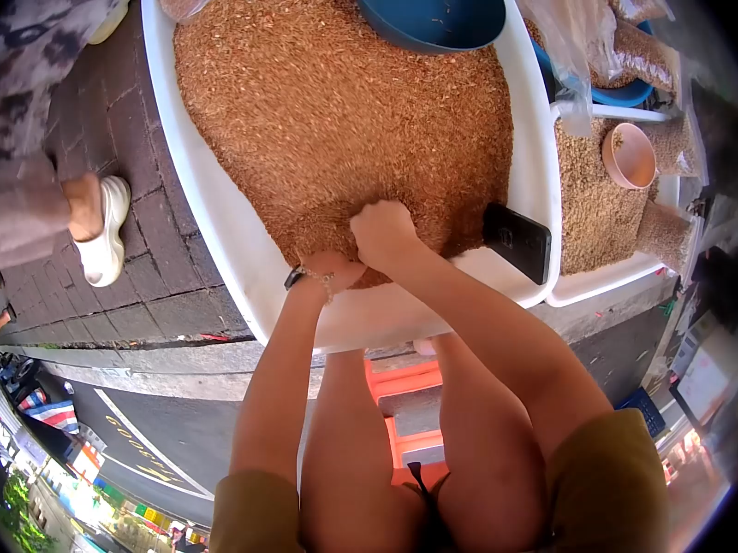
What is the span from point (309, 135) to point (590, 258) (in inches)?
19.42

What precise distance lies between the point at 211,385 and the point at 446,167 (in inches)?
40.36

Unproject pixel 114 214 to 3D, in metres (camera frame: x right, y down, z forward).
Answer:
(-0.491, -0.117, 0.377)

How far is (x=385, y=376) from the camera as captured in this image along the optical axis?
28.08 inches

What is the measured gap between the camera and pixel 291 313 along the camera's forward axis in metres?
0.32

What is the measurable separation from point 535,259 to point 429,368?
453 millimetres

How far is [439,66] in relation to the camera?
239 millimetres

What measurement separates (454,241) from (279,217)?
0.912 ft

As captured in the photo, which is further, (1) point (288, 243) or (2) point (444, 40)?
(1) point (288, 243)

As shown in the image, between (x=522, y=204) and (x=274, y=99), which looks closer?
(x=274, y=99)

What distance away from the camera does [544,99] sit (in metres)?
0.21

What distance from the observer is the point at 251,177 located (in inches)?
12.99

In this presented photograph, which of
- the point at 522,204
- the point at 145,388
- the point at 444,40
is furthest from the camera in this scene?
the point at 145,388

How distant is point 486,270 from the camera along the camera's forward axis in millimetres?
389

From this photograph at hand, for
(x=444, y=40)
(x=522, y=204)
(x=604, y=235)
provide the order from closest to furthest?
(x=444, y=40) → (x=522, y=204) → (x=604, y=235)

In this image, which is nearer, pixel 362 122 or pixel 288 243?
pixel 362 122

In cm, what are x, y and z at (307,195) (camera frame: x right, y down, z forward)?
(-8.3, -11.1, 37.2)

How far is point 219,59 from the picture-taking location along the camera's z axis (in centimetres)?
19.3

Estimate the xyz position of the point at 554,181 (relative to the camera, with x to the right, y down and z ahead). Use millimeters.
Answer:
(210, -104, 256)

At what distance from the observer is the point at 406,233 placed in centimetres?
32.1

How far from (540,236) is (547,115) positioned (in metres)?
0.14

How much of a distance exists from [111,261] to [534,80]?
0.74 m

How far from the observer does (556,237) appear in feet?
0.93
